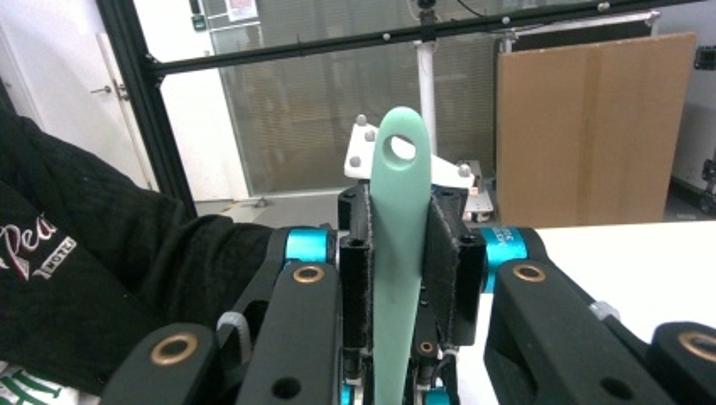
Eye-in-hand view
Q: Distance, the surface at <220, 272> to the mint-green handle at <401, 220> (m)? No need to be exact.
A: ~0.3 meters.
Q: What is the depth value of the surface at <220, 272> (m)? No need to be exact.
A: ~0.4 meters.
Q: Do you think the mint-green handle at <401, 220> or the surface at <487, 194> is closer to the camera?
A: The mint-green handle at <401, 220>.
Q: What's the camera depth reading for the surface at <227, 151> (m)? No need to be exact.
A: ~2.8 meters.
Q: Depth reading at the surface at <86, 120> (m)? No need to be exact.
A: ~2.2 meters.
